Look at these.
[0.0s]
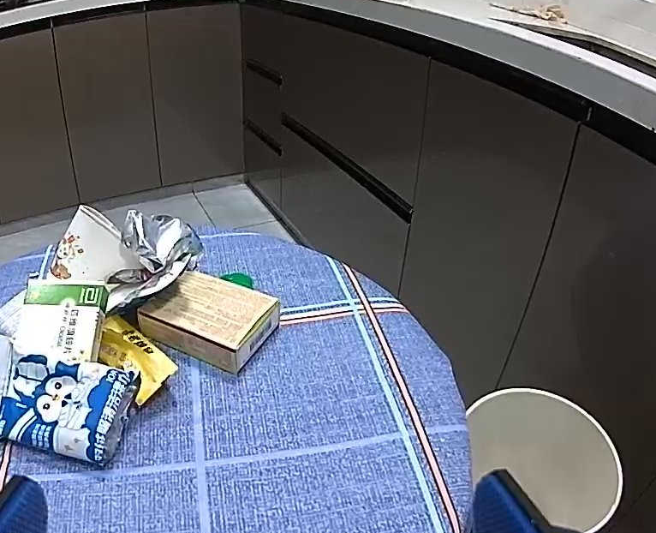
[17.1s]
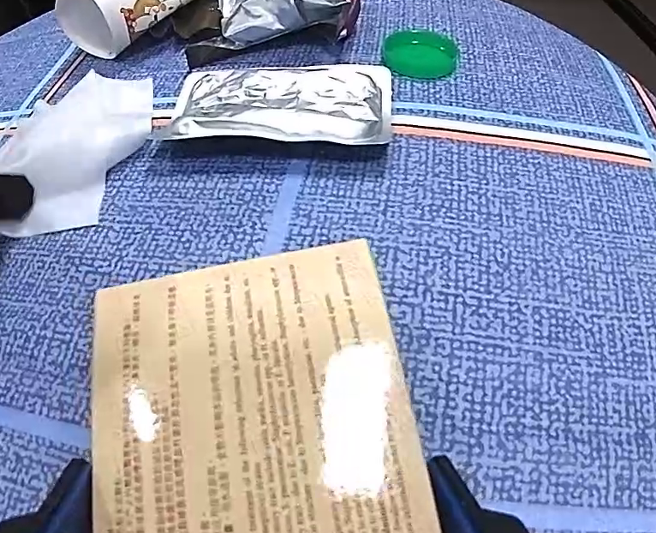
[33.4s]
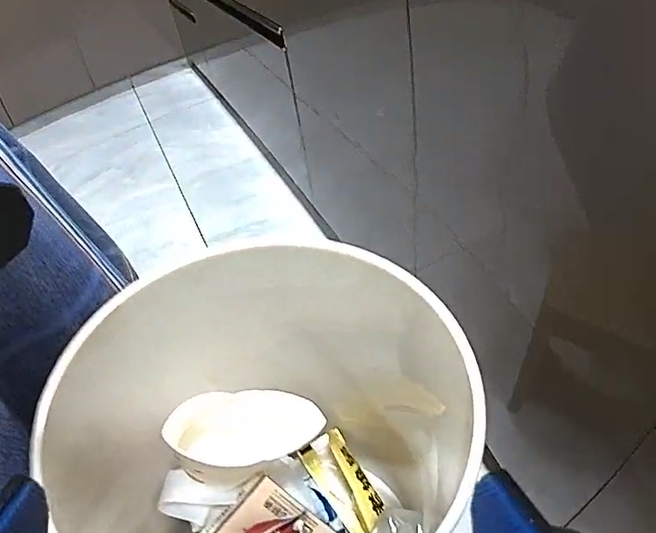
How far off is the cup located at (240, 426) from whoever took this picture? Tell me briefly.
The cup located at (240, 426) sits about 0.269 metres away.
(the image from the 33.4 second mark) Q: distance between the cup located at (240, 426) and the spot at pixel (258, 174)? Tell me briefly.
roughly 0.932 metres
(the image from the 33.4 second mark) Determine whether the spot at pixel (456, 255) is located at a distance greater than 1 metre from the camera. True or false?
false
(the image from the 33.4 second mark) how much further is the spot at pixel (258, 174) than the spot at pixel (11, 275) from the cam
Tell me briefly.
0.928 metres behind.
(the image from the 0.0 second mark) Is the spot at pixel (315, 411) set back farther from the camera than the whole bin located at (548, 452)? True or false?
false
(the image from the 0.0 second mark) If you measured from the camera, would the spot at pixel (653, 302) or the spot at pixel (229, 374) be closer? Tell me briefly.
The spot at pixel (229, 374), I think.
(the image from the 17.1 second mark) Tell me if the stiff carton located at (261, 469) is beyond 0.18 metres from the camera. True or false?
false
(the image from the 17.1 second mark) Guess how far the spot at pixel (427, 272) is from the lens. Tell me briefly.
Roughly 0.167 metres.
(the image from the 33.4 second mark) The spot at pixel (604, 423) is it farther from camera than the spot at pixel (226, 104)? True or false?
false
